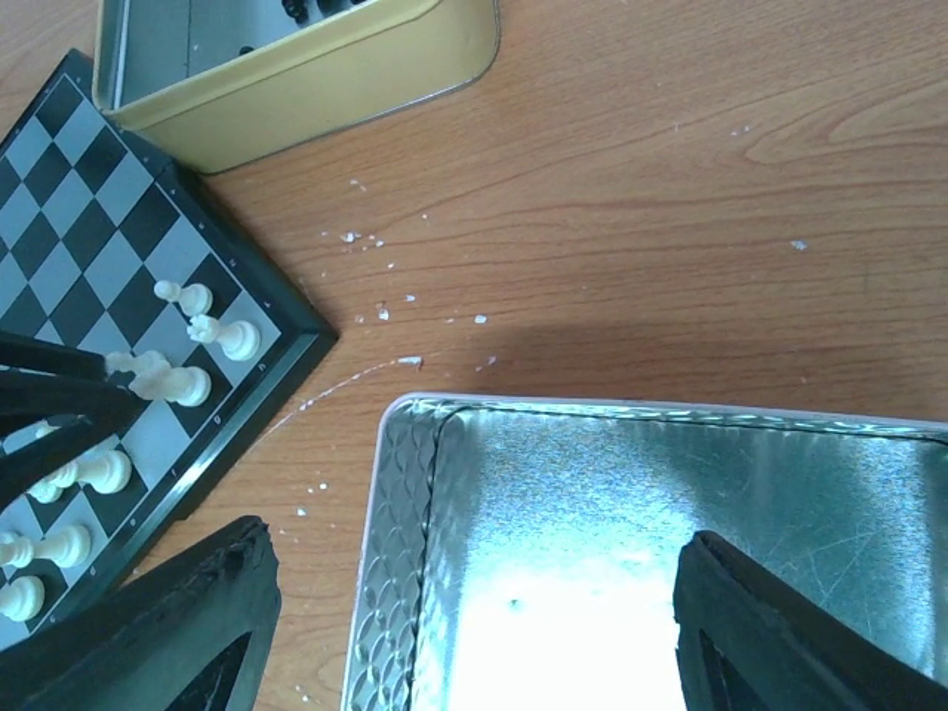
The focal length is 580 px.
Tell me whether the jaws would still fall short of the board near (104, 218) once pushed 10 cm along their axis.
Yes.

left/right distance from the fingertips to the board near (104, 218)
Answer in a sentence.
The TCP must translate sideways to align with the board near (104, 218), by 20.4 cm left.

